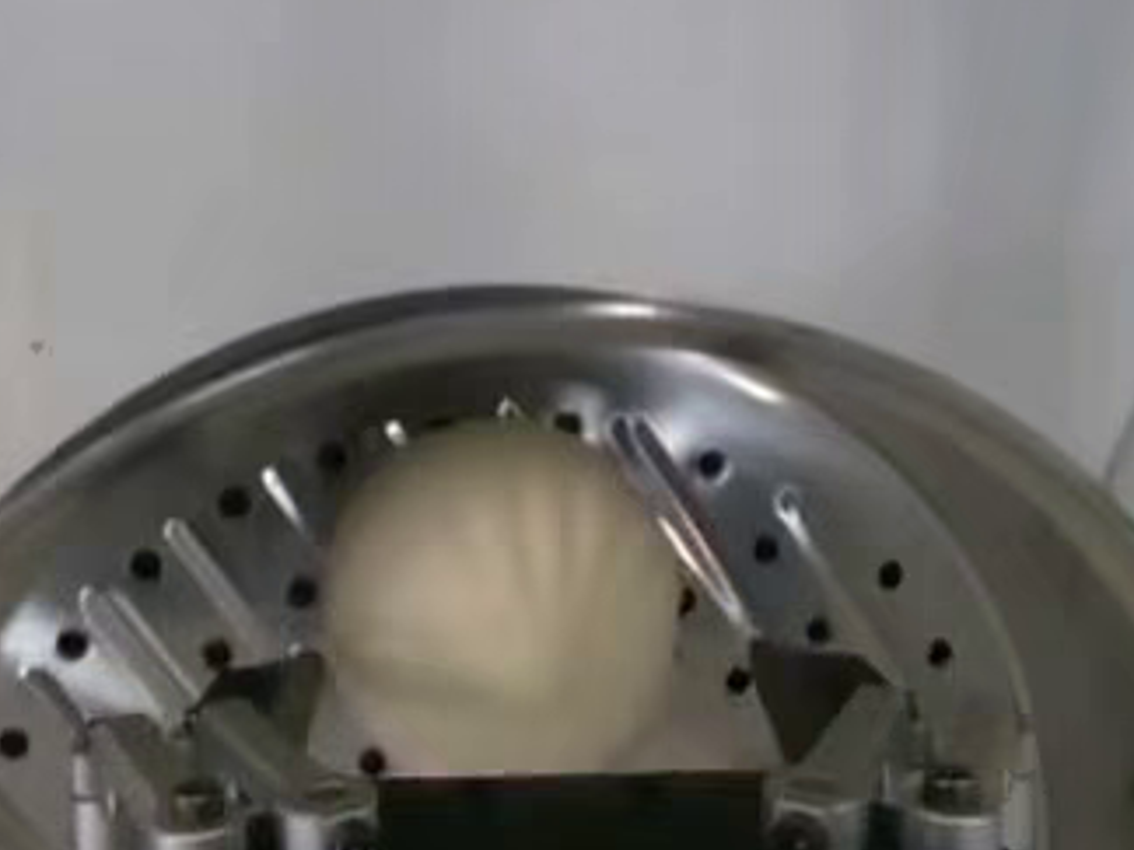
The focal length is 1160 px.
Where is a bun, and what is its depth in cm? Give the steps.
Pixel: (498, 603)
Opposite edges: (323, 598), (680, 598)
Size in pixels = 680 - 323 = 357 px
True size ~ 7.2 cm
Depth = focal length * true size / size in pixels = 1160 * 7.2 / 357 = 23.4 cm
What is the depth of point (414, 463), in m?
0.23
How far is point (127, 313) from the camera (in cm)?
38.0
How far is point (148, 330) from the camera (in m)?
0.38
